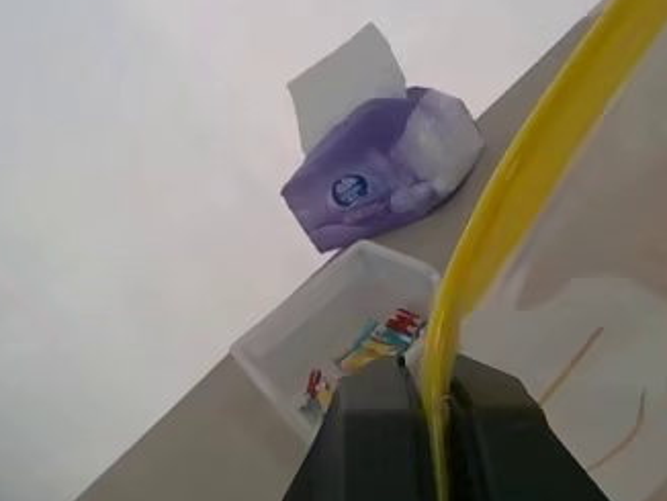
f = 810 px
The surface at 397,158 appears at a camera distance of 56.6 centimetres.
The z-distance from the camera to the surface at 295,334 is 46.9 centimetres.
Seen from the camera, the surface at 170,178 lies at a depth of 77.6 centimetres.
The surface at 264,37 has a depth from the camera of 79.1 centimetres.
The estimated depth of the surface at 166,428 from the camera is 54.4 centimetres.
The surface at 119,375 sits 78.3 centimetres from the camera.
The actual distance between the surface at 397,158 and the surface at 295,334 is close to 16.3 centimetres.
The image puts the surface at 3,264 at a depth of 73.3 centimetres.
